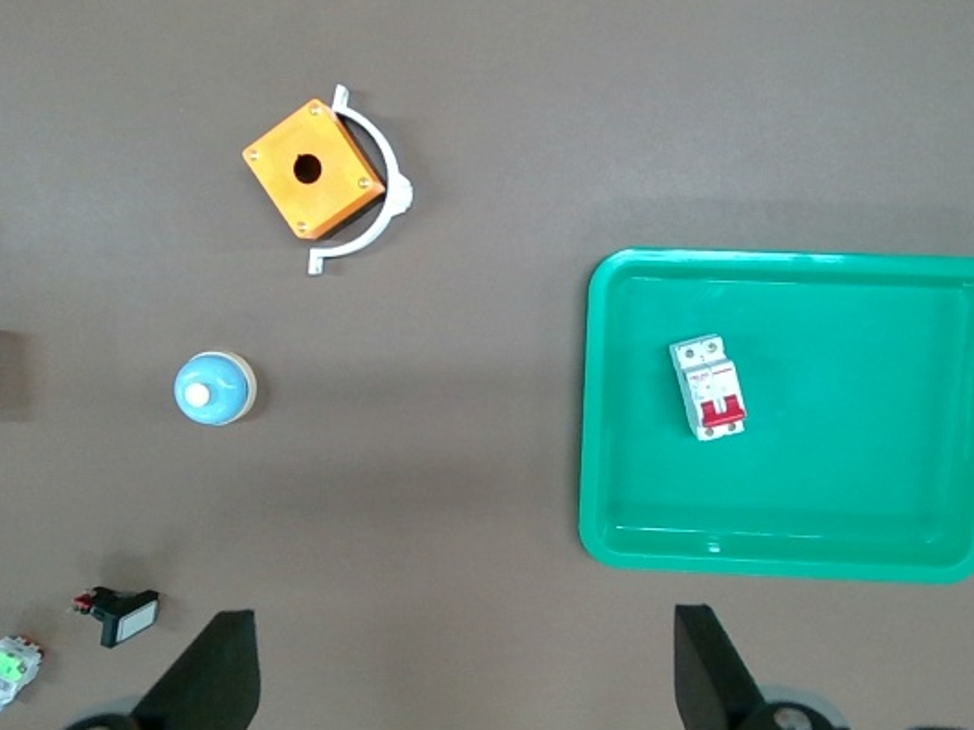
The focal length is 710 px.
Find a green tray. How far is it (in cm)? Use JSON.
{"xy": [861, 474], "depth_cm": 59.0}
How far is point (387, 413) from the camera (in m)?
0.612
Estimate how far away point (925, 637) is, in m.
0.607
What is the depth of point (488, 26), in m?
0.561
